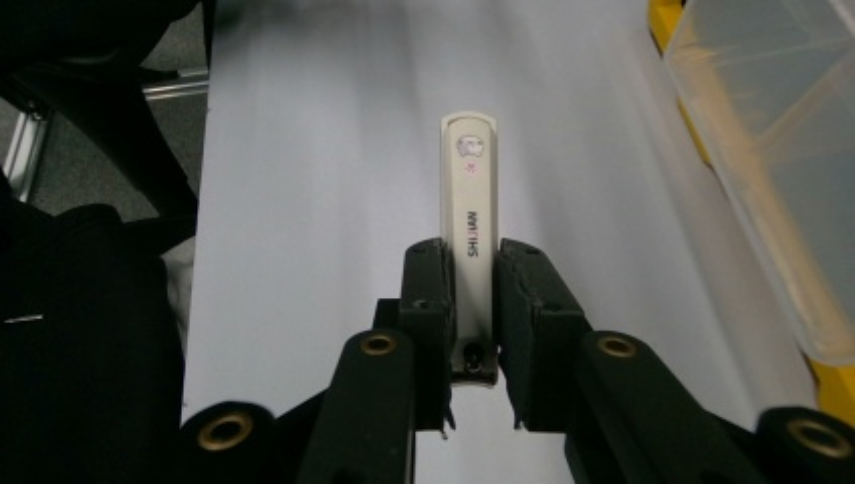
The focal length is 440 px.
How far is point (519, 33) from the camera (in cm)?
32.8
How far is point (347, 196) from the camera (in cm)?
28.3
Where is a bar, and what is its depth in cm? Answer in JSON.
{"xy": [470, 172], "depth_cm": 9.3}
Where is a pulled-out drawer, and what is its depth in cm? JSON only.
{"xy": [777, 152], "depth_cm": 23.1}
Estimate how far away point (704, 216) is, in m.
0.260
